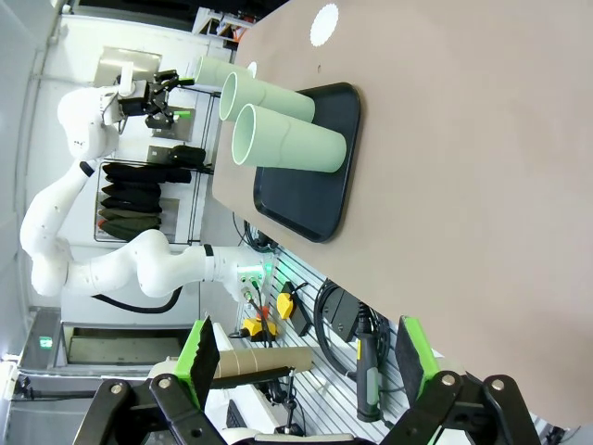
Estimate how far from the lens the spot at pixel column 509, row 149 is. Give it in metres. 0.281 metres
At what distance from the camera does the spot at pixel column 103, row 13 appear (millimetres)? 2993 millimetres
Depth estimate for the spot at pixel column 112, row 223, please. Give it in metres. 3.652 metres
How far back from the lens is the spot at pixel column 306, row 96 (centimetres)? 61.3 centimetres
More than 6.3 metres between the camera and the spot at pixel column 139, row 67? no
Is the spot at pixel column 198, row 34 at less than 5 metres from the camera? yes
